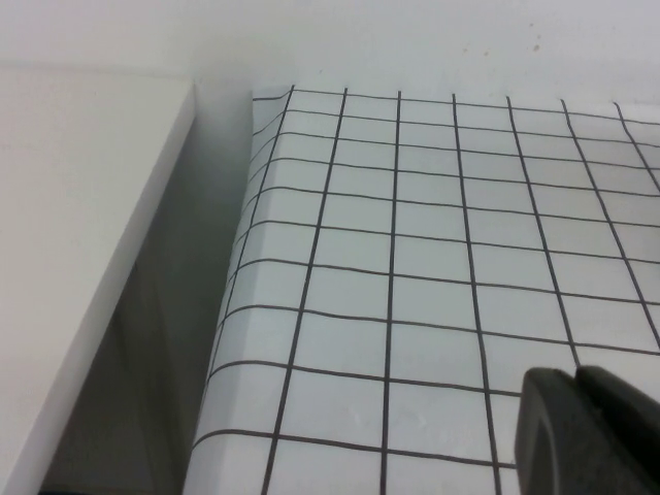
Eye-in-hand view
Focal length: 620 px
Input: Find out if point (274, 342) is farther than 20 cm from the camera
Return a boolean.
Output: true
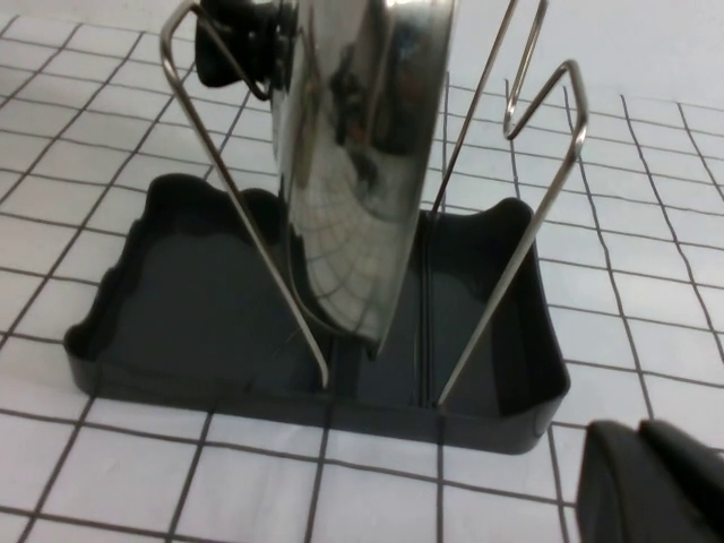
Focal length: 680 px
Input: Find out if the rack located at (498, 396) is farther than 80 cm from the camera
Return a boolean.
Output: false
